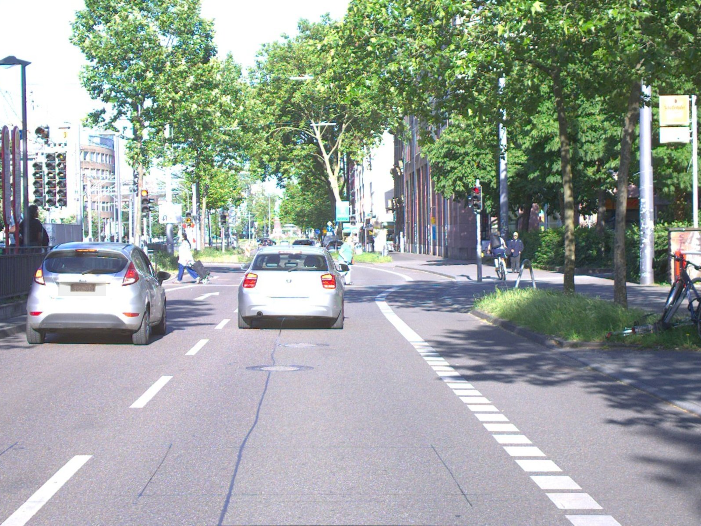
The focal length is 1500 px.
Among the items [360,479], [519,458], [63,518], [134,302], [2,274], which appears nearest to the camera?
[63,518]

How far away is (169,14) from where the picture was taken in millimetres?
55231

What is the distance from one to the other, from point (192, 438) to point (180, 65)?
155 feet

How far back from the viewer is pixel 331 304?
2439cm

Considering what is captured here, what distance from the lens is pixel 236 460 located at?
418 inches

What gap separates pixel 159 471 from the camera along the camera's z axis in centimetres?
1008

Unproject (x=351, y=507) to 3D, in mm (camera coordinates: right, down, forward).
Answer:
(3, 1433, 8874)

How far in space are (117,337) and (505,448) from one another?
34.9 ft

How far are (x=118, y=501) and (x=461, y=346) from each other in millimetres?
13577

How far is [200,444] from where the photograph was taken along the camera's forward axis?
37.4 feet

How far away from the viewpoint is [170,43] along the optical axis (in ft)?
176

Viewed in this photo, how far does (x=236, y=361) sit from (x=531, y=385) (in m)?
4.40

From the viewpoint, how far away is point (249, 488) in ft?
30.9

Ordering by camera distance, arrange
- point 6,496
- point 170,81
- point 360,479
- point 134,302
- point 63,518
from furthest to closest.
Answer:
point 170,81 > point 134,302 > point 360,479 > point 6,496 > point 63,518

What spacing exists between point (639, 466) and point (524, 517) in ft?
6.98

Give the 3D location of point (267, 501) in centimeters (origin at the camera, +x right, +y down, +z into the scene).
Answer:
(-49, 140, 889)

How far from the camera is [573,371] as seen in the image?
1808 centimetres

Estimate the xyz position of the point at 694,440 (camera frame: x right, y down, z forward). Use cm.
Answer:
(270, 138, 1186)

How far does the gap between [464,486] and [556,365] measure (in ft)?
30.8

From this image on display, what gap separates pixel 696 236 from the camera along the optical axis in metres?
40.7

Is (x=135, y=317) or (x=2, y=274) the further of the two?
(x=2, y=274)

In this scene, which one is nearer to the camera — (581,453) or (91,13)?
(581,453)

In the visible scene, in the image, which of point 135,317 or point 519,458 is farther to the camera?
point 135,317
